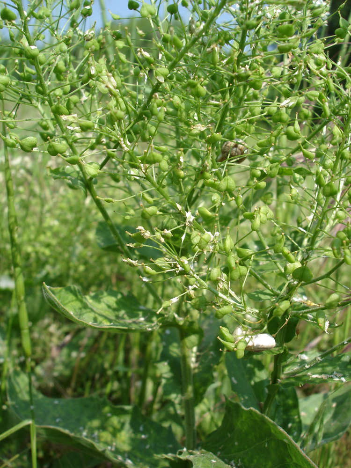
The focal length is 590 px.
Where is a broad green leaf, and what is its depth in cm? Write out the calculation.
Location: (101, 309)
Opposite edges: (44, 295), (158, 323)
Span in pixels = √((158 − 44)² + (323 − 295)²) = 117 px
Actual span ≈ 3.1 cm
Distance = focal length × actual span ÷ span in pixels = 590 × 3.1 ÷ 117 = 15.6 cm
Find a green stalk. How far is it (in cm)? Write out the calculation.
Location: (186, 384)
Opposite edges: (181, 297), (191, 449)
Span in pixels = √((191 − 181)² + (449 − 297)²) = 152 px
Actual span ≈ 4.4 cm
Distance = focal length × actual span ÷ span in pixels = 590 × 4.4 ÷ 152 = 17.1 cm
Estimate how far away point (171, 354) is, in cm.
18.8
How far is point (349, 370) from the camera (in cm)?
13.6
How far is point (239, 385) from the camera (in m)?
0.169
